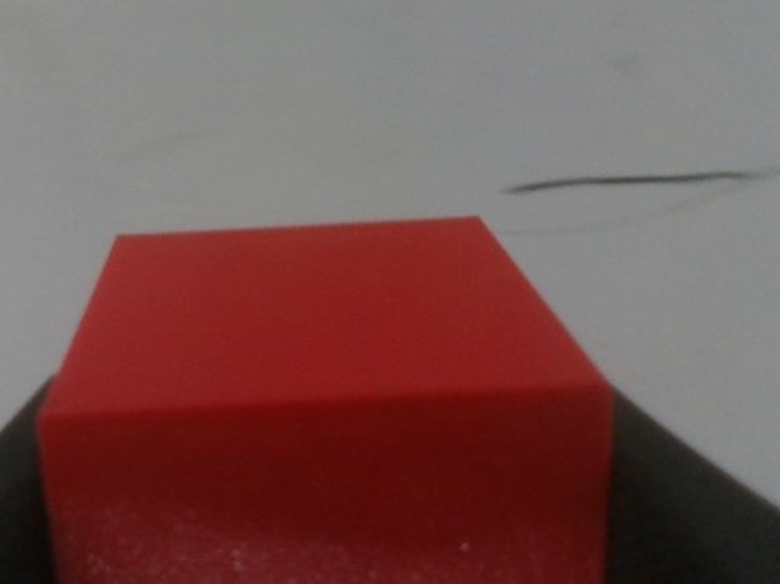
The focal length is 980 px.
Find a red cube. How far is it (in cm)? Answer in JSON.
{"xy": [327, 420], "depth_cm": 8.6}
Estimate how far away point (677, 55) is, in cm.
21.6
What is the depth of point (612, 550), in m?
0.093
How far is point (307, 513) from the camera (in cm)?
8.8
